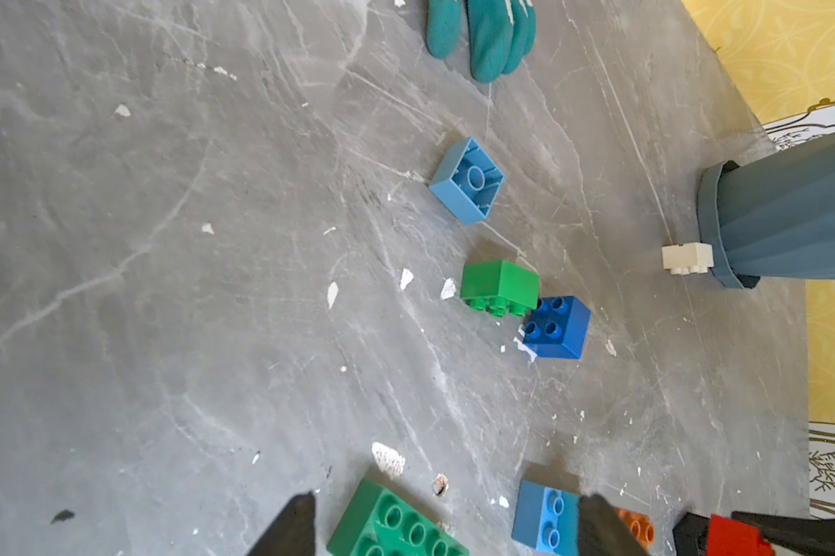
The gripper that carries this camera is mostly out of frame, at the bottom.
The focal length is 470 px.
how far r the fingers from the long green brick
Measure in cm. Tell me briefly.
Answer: I estimate 13.5 cm.
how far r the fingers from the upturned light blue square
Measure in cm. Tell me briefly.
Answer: I estimate 18.7 cm.
